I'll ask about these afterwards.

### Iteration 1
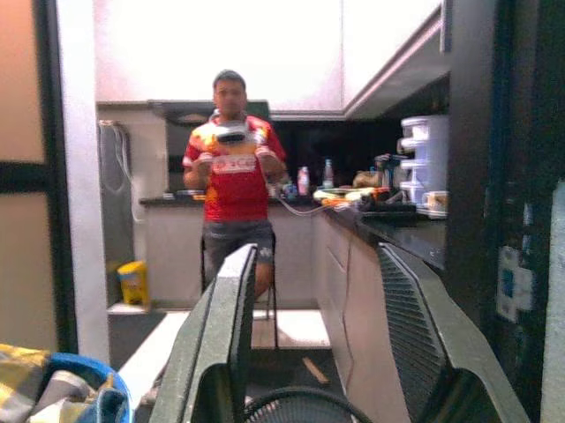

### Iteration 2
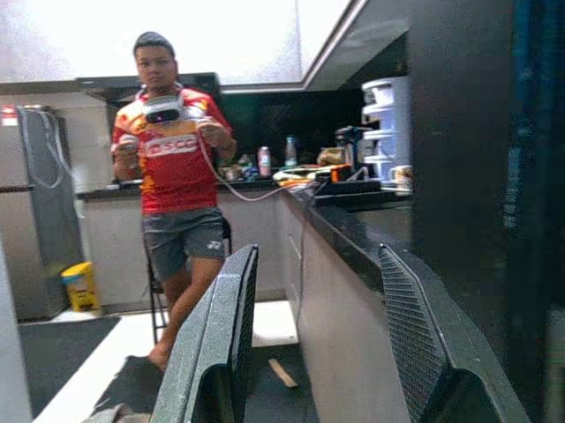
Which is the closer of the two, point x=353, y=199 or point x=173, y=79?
point x=353, y=199
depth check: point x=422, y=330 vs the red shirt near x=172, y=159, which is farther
red shirt near x=172, y=159
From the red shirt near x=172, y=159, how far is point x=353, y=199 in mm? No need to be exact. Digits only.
728
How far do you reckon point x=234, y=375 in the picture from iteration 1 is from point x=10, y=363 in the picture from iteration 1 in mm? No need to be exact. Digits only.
460
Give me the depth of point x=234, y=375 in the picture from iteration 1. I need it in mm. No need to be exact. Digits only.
68
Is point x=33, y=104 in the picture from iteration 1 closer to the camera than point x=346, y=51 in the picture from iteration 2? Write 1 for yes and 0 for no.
1
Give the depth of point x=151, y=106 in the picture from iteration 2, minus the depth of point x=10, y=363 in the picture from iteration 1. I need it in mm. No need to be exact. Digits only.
872
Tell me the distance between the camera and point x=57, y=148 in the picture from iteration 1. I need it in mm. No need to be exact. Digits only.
1028
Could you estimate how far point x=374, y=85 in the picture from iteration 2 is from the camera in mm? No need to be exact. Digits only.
1163
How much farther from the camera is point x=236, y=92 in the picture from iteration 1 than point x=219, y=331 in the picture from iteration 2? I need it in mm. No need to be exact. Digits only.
1426
